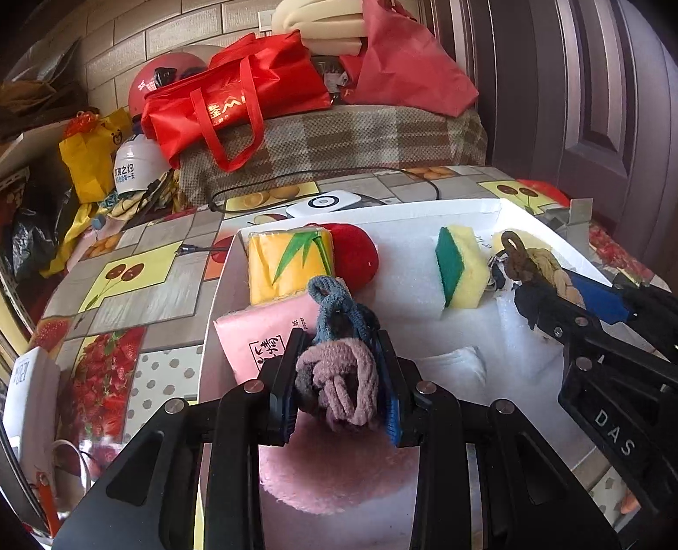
the spot at (342, 265) depth: 17.4 centimeters
the spot at (164, 193) behind the spot at (234, 424) (depth): 46.9 centimeters
distance the spot at (164, 193) to the spot at (234, 424): 66.1 centimeters
